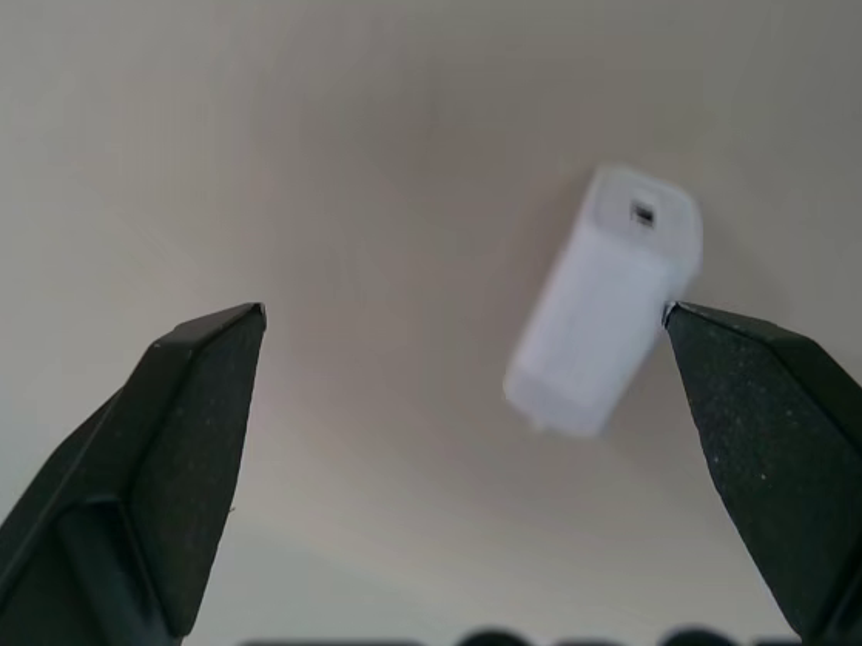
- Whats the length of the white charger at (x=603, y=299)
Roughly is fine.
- 2 in
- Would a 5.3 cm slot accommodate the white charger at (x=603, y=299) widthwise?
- Yes
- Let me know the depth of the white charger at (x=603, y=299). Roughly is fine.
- 4 in
